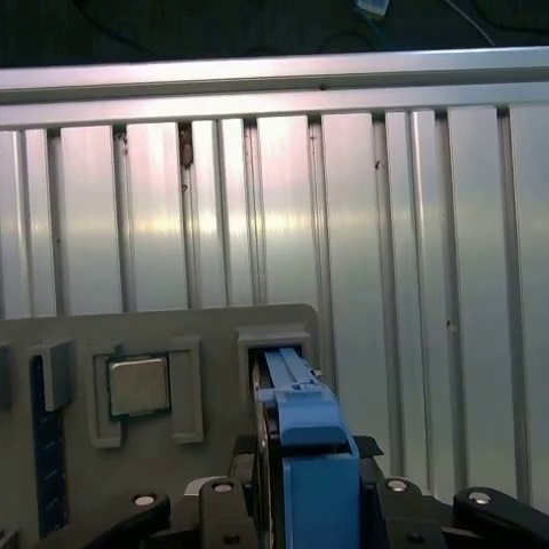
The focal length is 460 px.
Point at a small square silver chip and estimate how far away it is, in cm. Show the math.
Pixel: (136, 380)
Opposite edges: (108, 388), (168, 384)
Apparent span = √((168 - 108)² + (388 - 384)²) = 60 px
True span ≈ 3.3 cm
Distance = focal length · true span / apparent span = 460 · 3.3 / 60 = 25.3 cm
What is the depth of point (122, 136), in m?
0.281
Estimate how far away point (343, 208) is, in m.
0.281
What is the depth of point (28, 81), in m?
0.271
